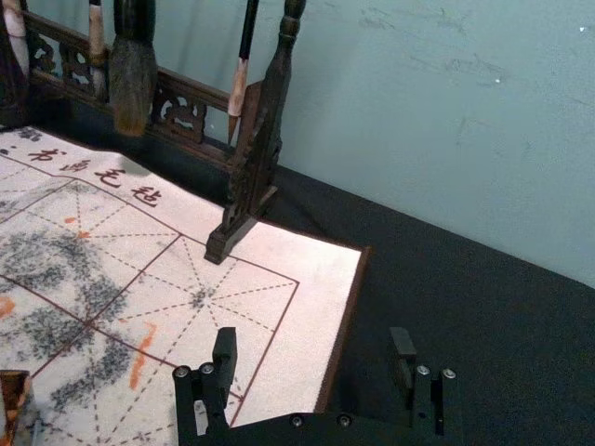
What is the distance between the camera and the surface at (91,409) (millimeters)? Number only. 179
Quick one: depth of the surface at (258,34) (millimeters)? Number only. 354
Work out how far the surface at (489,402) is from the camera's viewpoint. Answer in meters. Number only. 0.233
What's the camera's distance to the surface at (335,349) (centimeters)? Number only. 23.8
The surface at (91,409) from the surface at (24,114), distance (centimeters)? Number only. 30.1
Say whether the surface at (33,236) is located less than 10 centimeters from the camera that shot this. No
